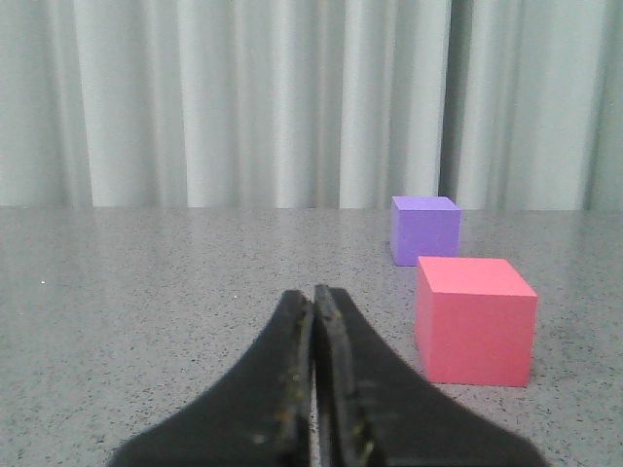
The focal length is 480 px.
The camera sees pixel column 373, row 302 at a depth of 40.7 cm.
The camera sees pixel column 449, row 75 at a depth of 70.7 cm.
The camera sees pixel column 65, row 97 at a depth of 72.0 cm.
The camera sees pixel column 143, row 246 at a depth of 55.1 cm.
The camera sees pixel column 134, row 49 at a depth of 69.9 cm.
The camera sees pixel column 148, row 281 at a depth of 45.3 cm.
